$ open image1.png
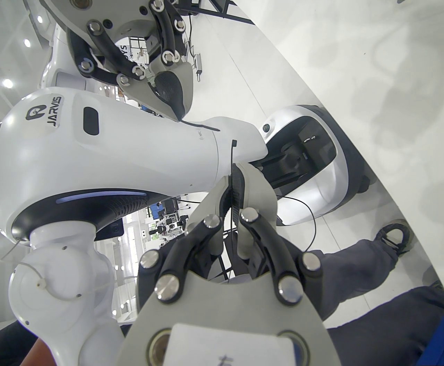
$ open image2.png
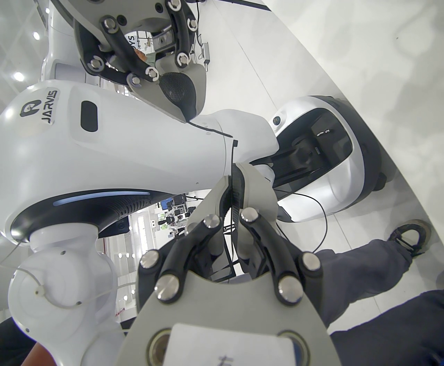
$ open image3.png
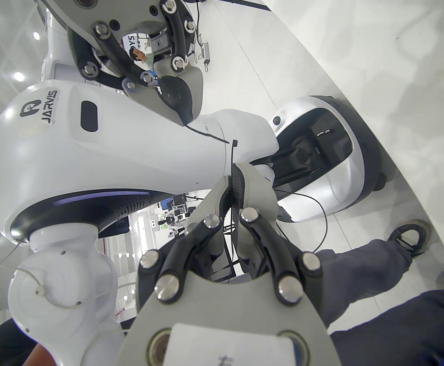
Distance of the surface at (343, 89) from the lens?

Around 0.269 meters.

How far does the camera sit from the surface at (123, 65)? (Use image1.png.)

Around 0.105 meters.

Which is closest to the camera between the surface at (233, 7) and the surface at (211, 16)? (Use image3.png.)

The surface at (233, 7).

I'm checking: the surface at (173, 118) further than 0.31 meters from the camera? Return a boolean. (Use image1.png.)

False

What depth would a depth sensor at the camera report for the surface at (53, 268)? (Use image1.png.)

Around 0.199 meters.

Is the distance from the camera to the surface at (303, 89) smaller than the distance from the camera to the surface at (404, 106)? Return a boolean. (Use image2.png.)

False

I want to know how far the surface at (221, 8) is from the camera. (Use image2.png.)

Around 1.872 meters.

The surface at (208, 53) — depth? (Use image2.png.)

Around 2.294 meters.

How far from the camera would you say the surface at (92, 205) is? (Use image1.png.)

Around 0.272 meters.

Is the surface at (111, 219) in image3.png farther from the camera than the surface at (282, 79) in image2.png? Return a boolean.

False

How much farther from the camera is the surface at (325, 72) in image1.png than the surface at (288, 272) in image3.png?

0.230 meters.

